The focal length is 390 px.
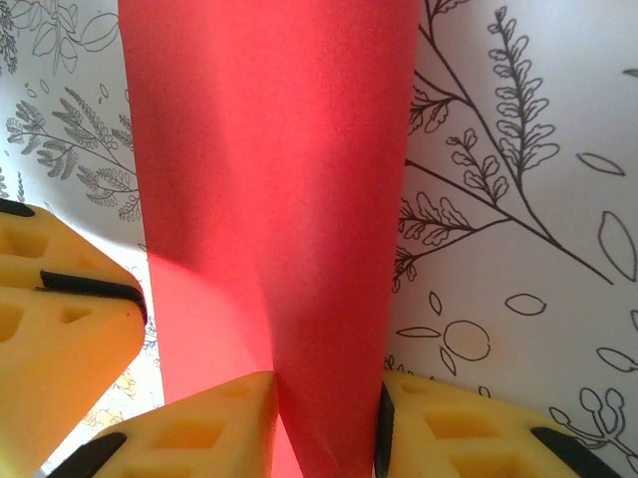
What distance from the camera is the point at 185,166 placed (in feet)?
0.333

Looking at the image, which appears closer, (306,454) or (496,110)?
(496,110)

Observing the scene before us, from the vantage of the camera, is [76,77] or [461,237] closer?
[461,237]

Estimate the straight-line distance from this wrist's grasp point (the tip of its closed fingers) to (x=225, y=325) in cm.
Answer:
3.4

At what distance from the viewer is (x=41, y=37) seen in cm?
12.5

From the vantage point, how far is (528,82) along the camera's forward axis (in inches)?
2.36

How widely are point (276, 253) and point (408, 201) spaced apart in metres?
0.029

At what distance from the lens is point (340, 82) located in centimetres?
6.3

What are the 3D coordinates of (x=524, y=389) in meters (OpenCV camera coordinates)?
(0.039, 0.029, 0.074)

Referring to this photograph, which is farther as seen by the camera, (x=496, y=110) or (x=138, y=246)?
(x=138, y=246)

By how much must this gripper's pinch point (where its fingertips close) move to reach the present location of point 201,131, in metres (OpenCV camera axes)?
(-0.031, -0.062, 0.002)

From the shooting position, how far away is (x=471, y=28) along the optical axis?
6.2 centimetres

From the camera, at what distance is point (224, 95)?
8.6cm

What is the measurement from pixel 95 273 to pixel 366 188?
0.070 m

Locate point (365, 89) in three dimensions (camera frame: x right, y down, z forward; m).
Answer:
(0.007, -0.024, 0.062)

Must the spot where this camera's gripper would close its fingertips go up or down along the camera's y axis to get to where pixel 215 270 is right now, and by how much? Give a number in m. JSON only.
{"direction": "up", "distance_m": 0.027}

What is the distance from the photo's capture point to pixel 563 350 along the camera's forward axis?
0.068 m

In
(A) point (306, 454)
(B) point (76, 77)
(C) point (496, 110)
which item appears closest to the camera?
(C) point (496, 110)

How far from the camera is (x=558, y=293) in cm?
6.6

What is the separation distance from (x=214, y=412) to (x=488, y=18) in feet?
0.265

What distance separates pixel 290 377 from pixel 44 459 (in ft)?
0.179

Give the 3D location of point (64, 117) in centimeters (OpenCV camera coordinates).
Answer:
(-8.7, -4.1, 13.1)

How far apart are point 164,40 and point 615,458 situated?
129 millimetres

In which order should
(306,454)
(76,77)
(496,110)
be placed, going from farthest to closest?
1. (76,77)
2. (306,454)
3. (496,110)

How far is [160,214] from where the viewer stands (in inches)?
4.49

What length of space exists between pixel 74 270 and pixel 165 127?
42 mm

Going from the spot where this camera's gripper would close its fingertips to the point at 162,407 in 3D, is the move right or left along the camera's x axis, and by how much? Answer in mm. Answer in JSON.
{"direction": "left", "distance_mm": 30}
